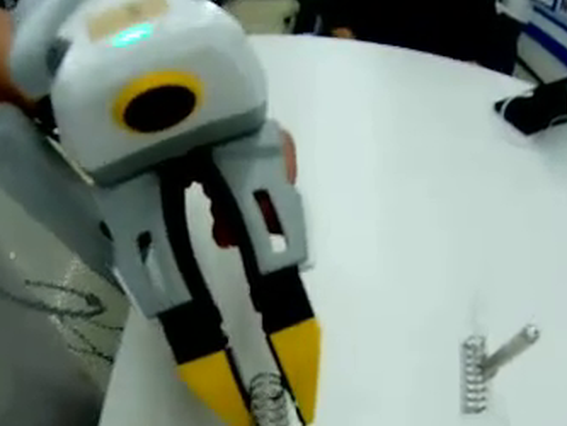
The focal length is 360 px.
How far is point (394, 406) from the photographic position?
7.32 inches

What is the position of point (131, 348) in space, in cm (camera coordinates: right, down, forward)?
(-10.1, 8.6, 20.9)

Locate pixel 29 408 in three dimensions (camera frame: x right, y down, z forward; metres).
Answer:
(-0.188, 0.132, 0.184)

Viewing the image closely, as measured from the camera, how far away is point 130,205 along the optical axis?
13.7cm

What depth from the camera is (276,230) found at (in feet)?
0.491

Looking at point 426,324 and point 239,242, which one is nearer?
point 239,242

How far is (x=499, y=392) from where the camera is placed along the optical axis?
0.619ft

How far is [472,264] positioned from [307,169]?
0.168m

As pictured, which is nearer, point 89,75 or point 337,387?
point 89,75

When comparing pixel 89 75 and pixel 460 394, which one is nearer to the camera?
pixel 89 75

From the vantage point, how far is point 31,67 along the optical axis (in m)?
0.089

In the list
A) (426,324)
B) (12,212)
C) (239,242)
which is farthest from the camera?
(12,212)

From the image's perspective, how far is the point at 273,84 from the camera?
45.7 centimetres

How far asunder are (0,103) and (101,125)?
158 millimetres

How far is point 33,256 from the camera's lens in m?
1.221

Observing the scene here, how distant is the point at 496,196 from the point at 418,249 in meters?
0.133

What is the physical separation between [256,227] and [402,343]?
0.462 feet

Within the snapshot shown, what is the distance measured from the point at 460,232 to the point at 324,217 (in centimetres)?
12.1

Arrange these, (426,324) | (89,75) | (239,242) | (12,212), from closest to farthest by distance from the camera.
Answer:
1. (89,75)
2. (239,242)
3. (426,324)
4. (12,212)

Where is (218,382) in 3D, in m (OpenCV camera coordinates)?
(-0.025, 0.065, 0.127)

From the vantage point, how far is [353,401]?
0.189 metres

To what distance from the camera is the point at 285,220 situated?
0.143 meters

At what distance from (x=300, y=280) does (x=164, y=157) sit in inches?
2.87
